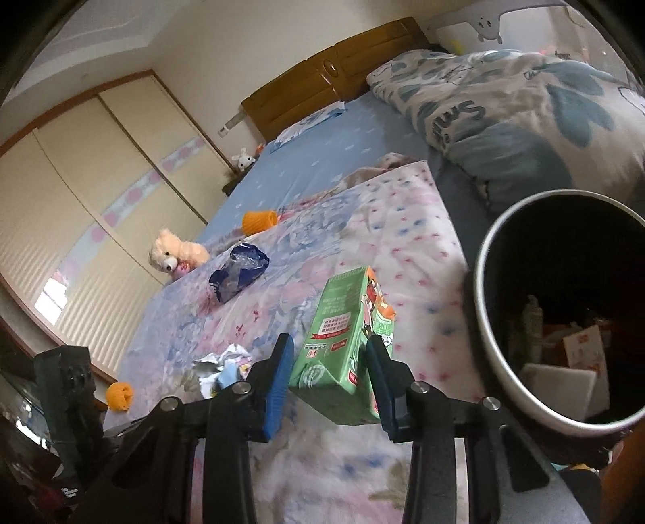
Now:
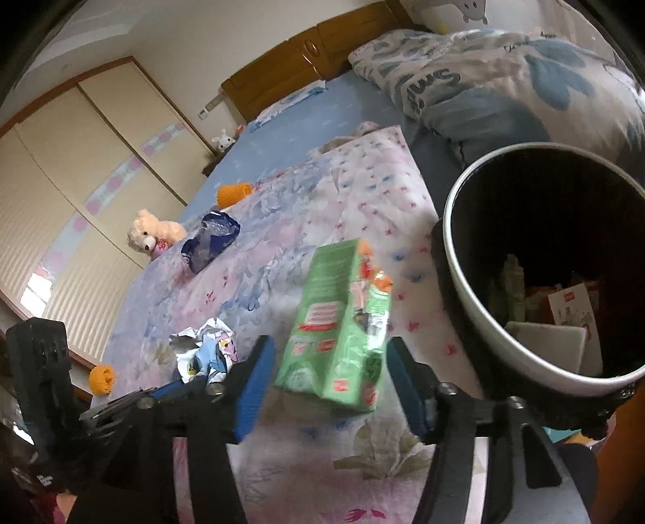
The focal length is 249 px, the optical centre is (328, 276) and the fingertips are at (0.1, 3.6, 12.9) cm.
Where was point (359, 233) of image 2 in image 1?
[393, 281]
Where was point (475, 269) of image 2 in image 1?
[499, 311]
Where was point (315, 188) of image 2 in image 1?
[345, 226]
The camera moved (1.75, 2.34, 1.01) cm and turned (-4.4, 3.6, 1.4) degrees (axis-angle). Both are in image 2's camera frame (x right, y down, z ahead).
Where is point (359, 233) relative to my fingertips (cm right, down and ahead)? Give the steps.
Same point in image 1: (393, 281)
Lens distortion: small
Without the rotation = (393, 281) rotated by (4.4, -3.6, -1.4) degrees = (376, 261)
Disparity in y = 261 - 233 = 28 px
Pixels from centre = 261 - 276 = -15 px
Depth = (focal length * move down - pixels from centre * move ahead) / disparity = (249 * 2.34 - (-15) * 1.01) / 28 = (582.66 - (-15.15)) / 28 = 597.81 / 28 = 21.4 cm
Right of the camera = (x - centre x) * depth / focal length = (359 - 328) * 21.4 / 249 = 2.7 cm
Down from the camera = (y - centre y) * depth / focal length = (233 - 276) * 21.4 / 249 = -3.7 cm
From the fingertips = (right, down, depth) - fingertips = (2.7, -3.7, 21.4) - (0.1, 3.6, 12.9) = (2.6, -7.3, 8.5) cm
Between the fingers? no
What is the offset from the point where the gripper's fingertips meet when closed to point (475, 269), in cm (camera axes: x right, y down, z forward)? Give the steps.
Same point in image 1: (499, 311)
Lens distortion: too large to triangulate
Estimated depth: about 18.1 cm
Right of the camera: about 12.3 cm
Down from the camera: about -0.6 cm
From the fingertips = (right, down, depth) - fingertips = (12.3, -0.6, 18.1) - (0.1, 3.6, 12.9) = (12.2, -4.2, 5.2) cm
Between the fingers? no
